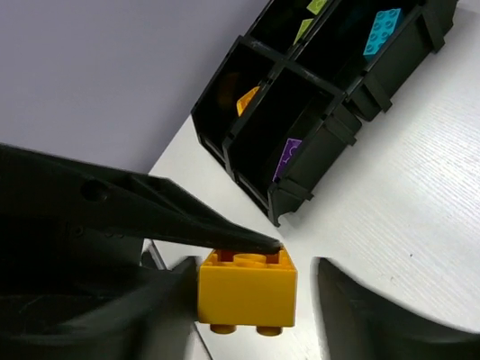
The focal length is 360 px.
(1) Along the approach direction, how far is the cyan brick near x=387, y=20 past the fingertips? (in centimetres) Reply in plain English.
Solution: Something like 39.7 centimeters.
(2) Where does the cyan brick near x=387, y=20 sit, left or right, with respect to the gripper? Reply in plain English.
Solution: Right, judging by the image.
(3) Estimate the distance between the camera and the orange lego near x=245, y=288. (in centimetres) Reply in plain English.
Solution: I'd say 11.8 centimeters.
